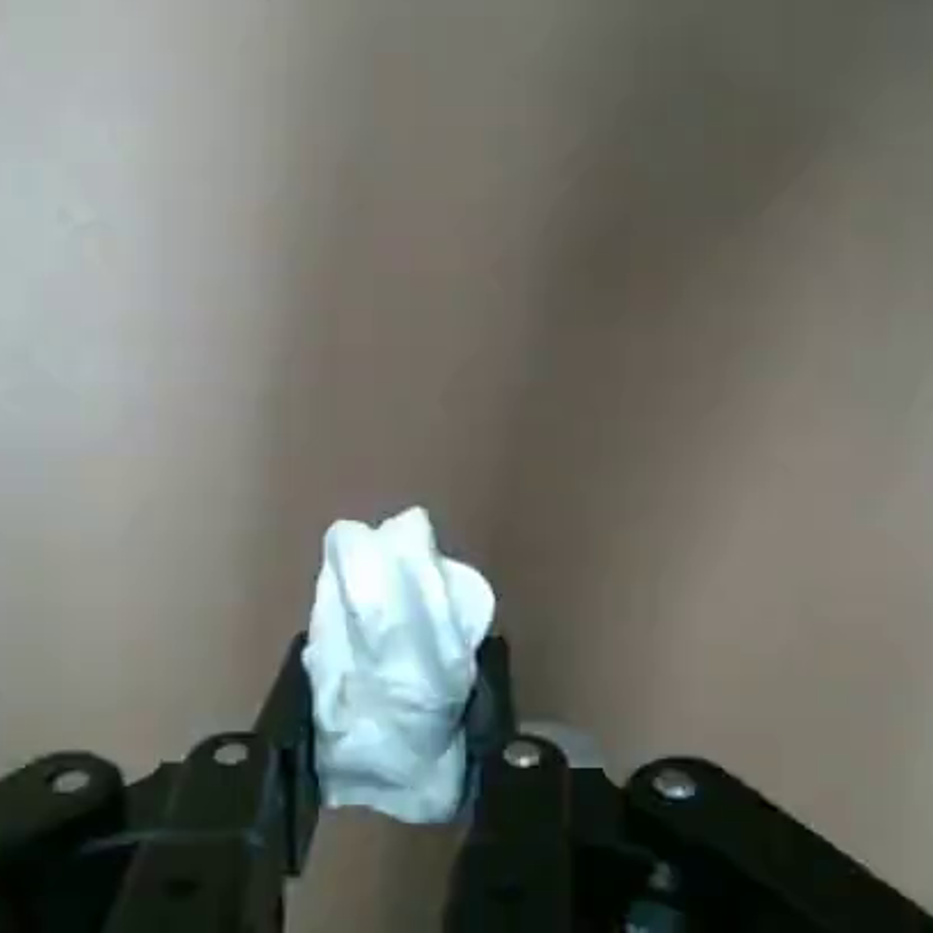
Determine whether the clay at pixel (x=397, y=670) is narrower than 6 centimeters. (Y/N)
Y
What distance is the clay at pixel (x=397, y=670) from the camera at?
14 centimeters
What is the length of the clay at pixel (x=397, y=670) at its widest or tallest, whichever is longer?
5 centimeters
